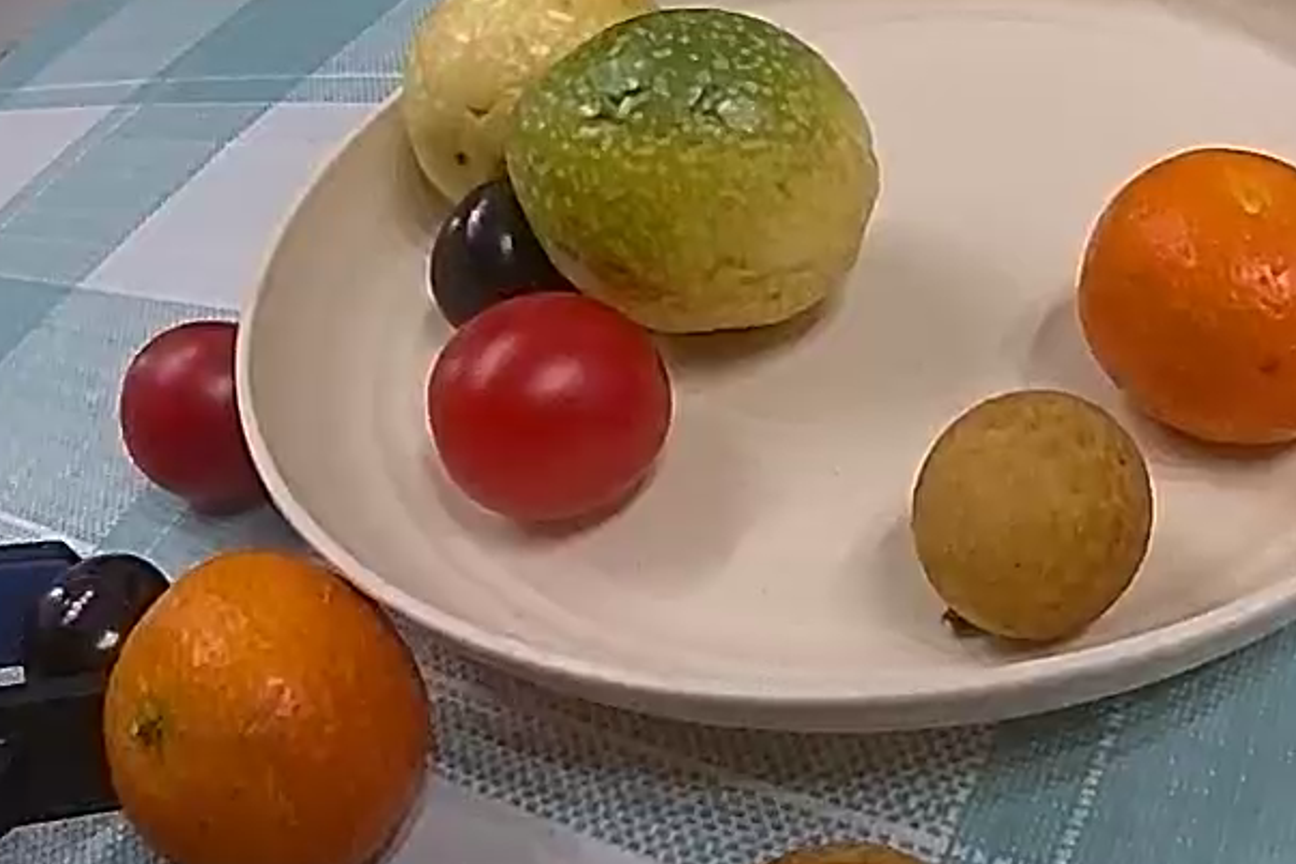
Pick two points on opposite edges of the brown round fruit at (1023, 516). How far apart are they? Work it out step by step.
Physical size ≈ 2.6 cm
Edges: (912, 516), (1153, 516)
Size in the image = 1153 - 912 = 241 px
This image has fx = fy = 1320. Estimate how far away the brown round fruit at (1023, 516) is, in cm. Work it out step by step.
Distance from the camera = focal length × physical size / size in the image = 1320 × 2.6 / 241 = 14.2 cm
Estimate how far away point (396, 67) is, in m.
0.30
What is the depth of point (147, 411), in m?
0.19
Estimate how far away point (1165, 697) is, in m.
0.15
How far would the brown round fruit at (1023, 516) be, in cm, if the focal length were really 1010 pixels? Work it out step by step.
Distance from the camera = focal length × physical size / size in the image = 1010 × 2.6 / 241 = 10.9 cm
